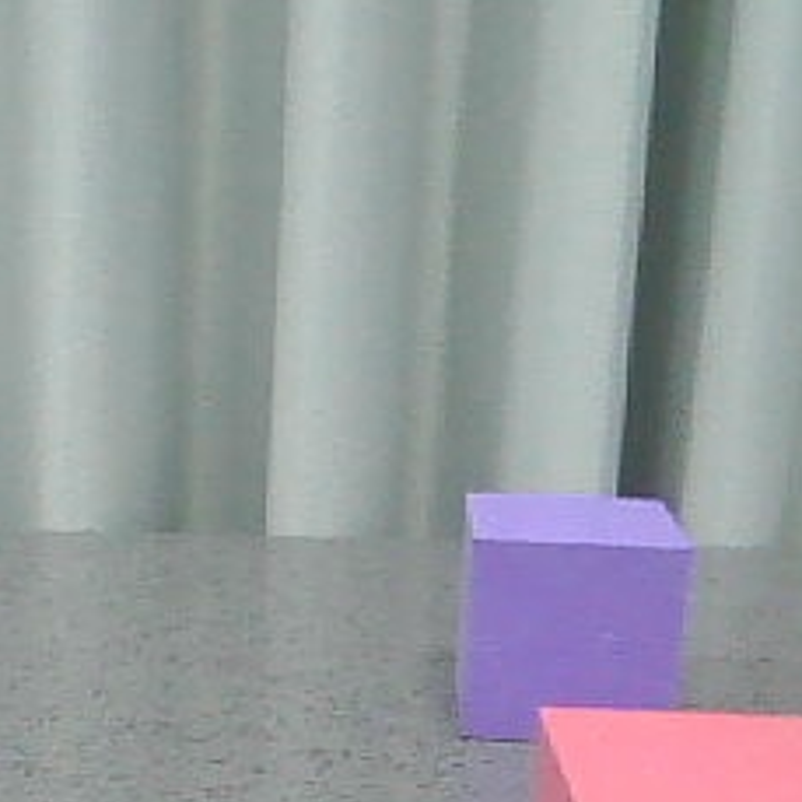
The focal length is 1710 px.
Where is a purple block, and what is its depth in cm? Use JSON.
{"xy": [576, 576], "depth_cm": 47.7}
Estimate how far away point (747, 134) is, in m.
0.688
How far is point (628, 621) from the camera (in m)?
0.480
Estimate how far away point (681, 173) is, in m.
0.711
